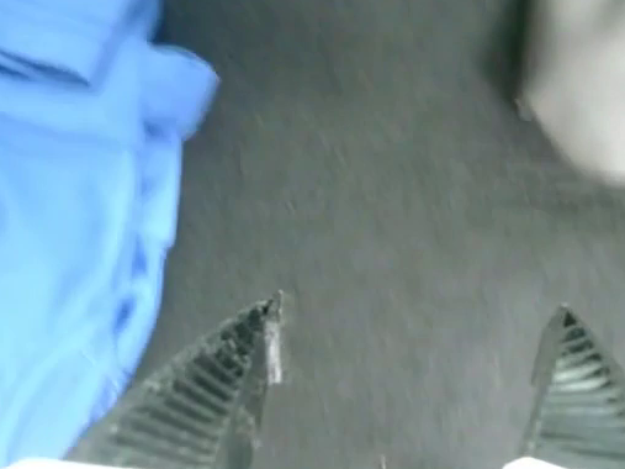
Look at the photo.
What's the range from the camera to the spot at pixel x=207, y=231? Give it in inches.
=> around 8.7 inches
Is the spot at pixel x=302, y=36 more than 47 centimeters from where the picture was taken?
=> no
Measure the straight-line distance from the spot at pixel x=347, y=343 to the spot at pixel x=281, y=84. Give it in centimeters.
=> around 10.5 centimeters
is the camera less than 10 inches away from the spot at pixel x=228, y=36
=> yes
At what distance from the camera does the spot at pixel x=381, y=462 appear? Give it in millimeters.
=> around 238 millimeters
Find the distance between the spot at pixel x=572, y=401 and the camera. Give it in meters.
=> around 0.095 meters
